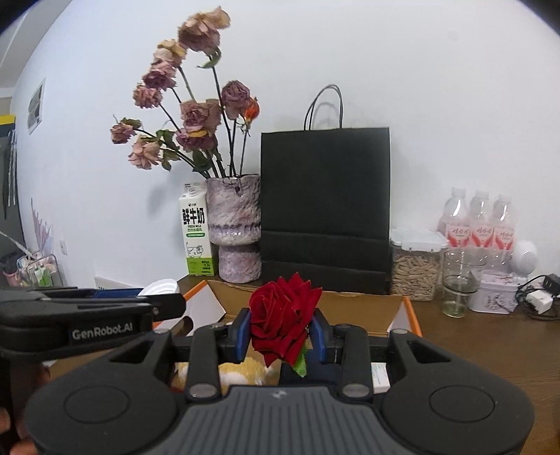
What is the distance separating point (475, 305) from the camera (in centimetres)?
39.6

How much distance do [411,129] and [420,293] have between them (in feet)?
1.139

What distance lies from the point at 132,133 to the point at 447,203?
2.476 feet

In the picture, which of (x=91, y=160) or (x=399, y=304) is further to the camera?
(x=91, y=160)

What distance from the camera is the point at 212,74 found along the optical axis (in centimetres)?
57.2

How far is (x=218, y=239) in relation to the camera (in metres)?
0.564

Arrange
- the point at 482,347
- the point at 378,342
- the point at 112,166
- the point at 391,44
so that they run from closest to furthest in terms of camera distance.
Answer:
the point at 378,342 < the point at 482,347 < the point at 391,44 < the point at 112,166

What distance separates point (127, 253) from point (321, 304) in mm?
854

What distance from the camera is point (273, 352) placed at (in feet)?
0.407

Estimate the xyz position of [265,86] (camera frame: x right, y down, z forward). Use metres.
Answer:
(-0.035, -0.407, 0.543)

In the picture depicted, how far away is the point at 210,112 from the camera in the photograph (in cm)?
41.2

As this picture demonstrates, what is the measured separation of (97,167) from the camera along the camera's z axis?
0.848 metres

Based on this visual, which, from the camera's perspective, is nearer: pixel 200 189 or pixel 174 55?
pixel 174 55

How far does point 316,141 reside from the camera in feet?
1.486

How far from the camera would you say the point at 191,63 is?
0.578 meters

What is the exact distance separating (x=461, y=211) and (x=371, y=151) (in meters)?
0.237

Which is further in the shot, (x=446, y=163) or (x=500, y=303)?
(x=446, y=163)

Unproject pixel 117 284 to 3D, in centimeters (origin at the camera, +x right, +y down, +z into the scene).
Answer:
(-72.8, 14.1, 99.7)

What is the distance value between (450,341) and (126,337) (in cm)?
42.9

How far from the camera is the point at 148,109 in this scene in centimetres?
68.2

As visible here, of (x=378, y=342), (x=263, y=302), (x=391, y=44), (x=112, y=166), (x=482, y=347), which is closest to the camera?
(x=378, y=342)

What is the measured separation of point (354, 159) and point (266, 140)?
0.583 ft

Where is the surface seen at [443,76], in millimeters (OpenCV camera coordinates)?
(363, -393, 392)
